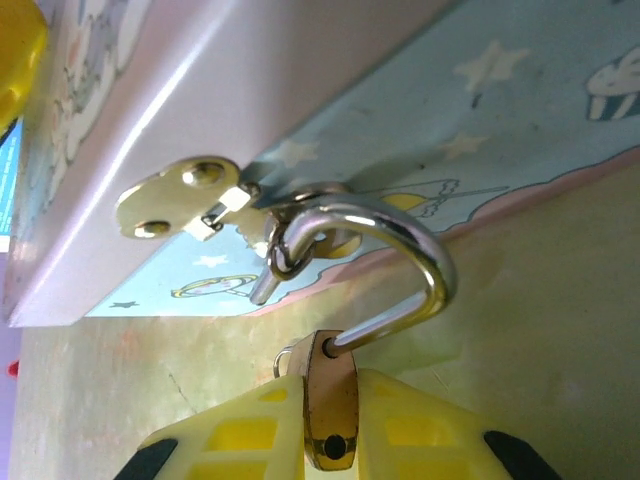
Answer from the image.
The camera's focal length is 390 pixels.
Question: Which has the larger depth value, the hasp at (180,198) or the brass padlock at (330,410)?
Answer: brass padlock

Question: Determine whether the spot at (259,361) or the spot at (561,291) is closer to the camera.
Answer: spot at (561,291)

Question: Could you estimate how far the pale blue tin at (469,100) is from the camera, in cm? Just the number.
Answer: 4.6

